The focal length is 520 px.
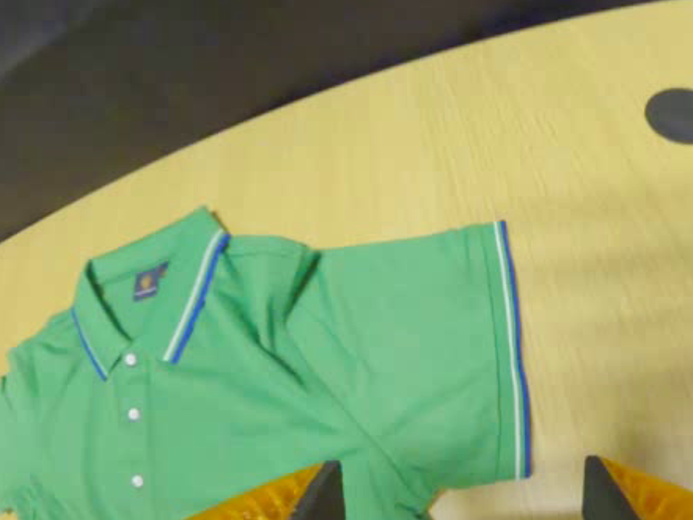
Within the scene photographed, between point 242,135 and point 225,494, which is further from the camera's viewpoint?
point 242,135

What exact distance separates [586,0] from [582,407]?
350 mm

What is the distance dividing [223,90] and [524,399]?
14.01 inches

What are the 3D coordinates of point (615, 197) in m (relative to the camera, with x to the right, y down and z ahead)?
(0.150, -0.040, 0.253)

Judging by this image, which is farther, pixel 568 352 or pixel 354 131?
pixel 354 131

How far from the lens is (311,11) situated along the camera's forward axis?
337 millimetres

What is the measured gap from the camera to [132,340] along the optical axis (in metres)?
0.359

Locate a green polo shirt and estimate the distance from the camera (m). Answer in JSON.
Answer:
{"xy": [256, 391], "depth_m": 0.290}

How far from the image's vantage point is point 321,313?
30.3 cm

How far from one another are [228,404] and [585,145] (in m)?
0.283

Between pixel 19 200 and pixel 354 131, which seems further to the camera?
pixel 19 200

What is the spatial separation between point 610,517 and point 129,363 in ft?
1.095

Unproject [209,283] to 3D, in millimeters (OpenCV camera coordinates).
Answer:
(-97, 19, 345)

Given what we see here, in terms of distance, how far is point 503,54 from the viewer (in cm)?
35.2

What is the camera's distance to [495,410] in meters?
0.227

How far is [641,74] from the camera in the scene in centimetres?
28.7

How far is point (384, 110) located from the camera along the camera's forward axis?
373mm

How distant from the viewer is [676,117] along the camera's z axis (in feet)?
0.846
